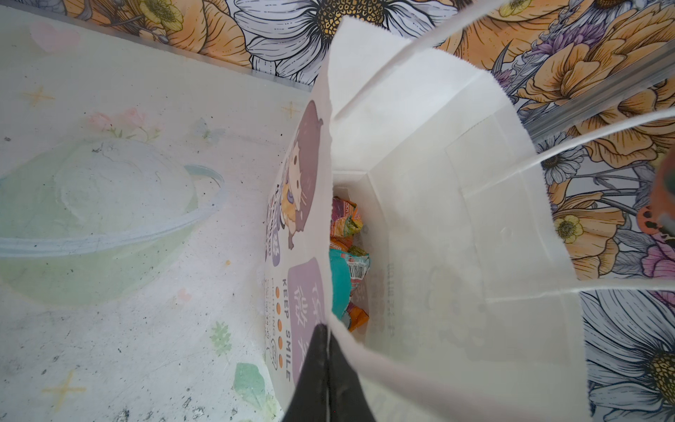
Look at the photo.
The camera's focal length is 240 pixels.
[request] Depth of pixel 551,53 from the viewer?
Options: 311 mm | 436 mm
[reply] 436 mm
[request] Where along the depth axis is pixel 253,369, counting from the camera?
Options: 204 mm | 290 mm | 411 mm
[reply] 290 mm
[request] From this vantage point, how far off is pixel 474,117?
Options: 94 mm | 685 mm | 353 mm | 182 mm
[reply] 182 mm
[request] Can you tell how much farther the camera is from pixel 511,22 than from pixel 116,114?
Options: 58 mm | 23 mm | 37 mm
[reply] 58 mm
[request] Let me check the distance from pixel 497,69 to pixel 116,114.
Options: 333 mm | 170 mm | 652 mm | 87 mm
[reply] 652 mm
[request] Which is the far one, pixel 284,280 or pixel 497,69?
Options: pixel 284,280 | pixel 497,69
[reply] pixel 497,69
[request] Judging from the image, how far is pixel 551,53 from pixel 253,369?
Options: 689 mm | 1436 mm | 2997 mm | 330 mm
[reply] 689 mm
